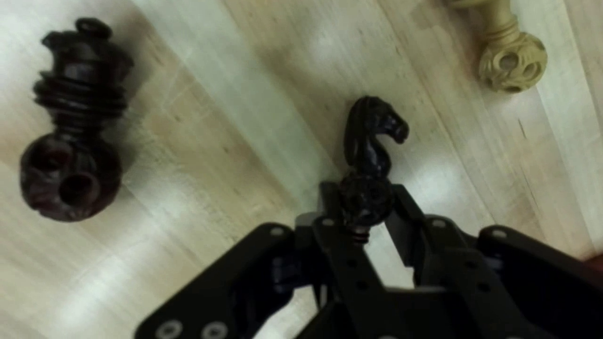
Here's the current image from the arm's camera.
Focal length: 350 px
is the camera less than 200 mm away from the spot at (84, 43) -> yes
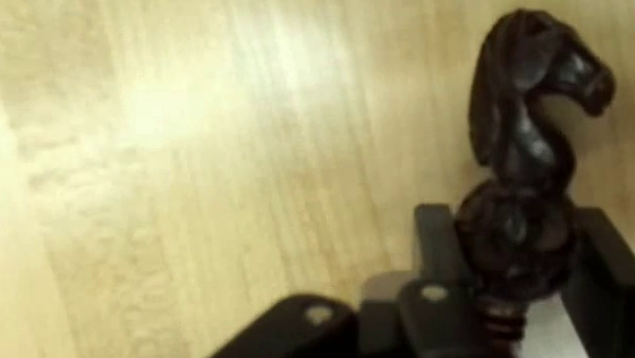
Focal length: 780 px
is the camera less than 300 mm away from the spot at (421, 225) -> yes
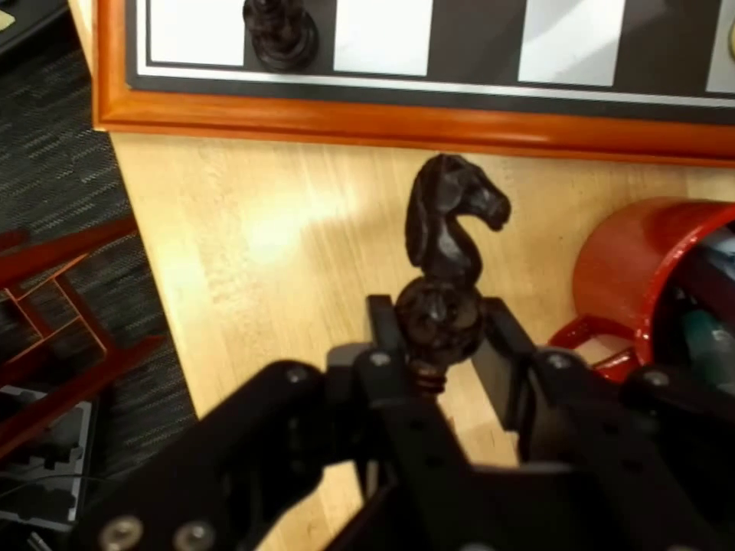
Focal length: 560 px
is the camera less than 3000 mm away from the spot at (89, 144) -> yes
